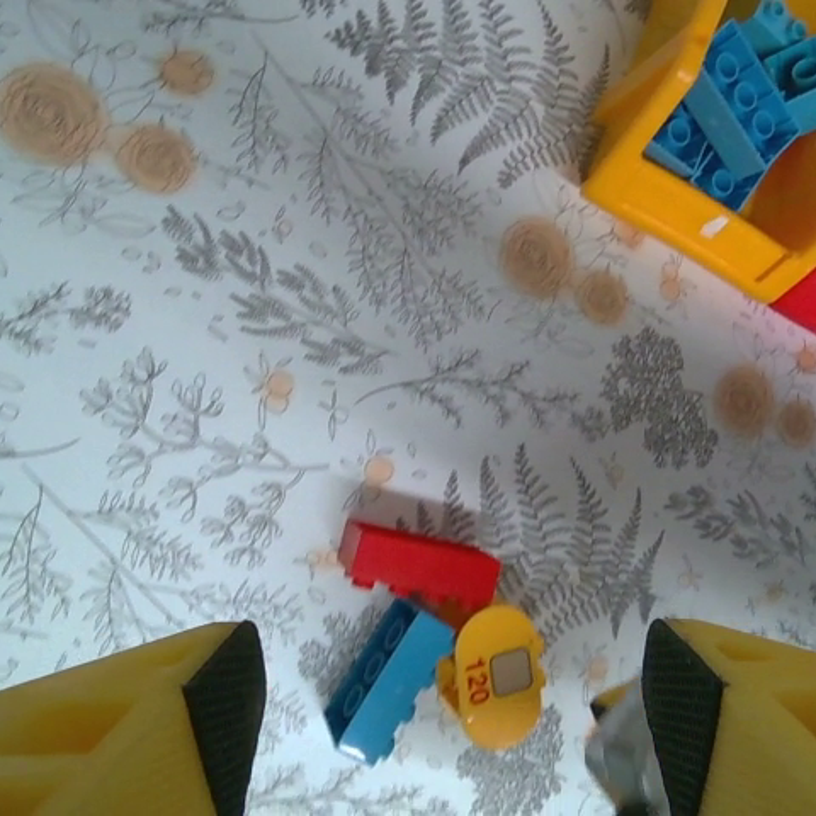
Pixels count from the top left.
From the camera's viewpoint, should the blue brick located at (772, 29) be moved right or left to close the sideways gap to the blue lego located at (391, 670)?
left

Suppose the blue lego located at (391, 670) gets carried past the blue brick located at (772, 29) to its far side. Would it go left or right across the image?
right

